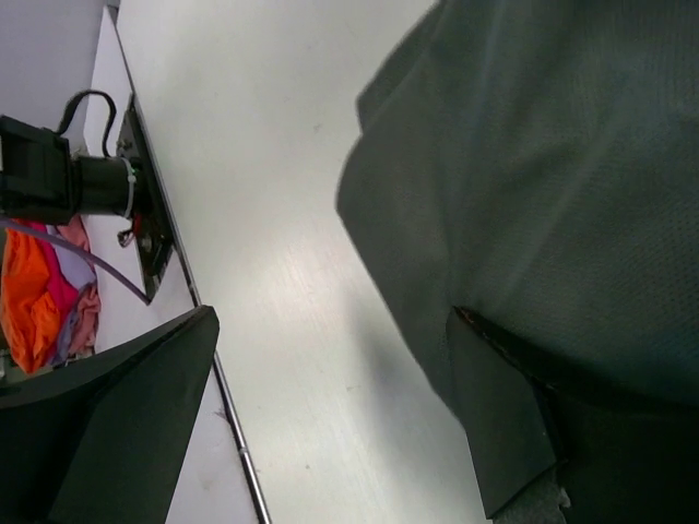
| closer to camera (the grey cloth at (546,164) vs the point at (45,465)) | The point at (45,465) |
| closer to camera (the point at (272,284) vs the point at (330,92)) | The point at (330,92) |
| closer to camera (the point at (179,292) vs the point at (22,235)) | The point at (179,292) |
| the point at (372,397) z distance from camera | 21 centimetres |
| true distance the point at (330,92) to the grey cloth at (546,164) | 14 centimetres |
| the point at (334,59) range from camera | 23 centimetres |
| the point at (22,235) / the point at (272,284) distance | 67 centimetres |
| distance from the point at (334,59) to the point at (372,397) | 18 centimetres |
